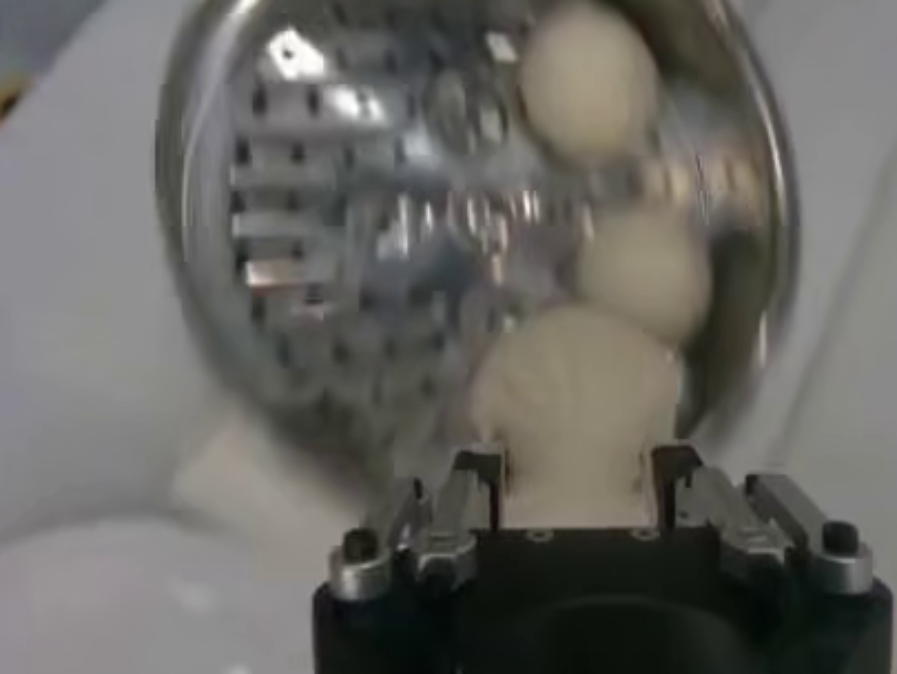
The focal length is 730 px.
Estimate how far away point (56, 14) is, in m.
0.875
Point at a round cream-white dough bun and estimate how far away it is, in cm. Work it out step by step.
Location: (588, 65)
Edges: (554, 151), (622, 16)
Span in pixels = √((622 - 554)² + (151 - 16)²) = 151 px
True span ≈ 7.8 cm
Distance from the camera = focal length × true span / span in pixels = 730 × 7.8 / 151 = 37.7 cm
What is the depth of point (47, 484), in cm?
41.2
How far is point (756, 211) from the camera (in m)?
0.385
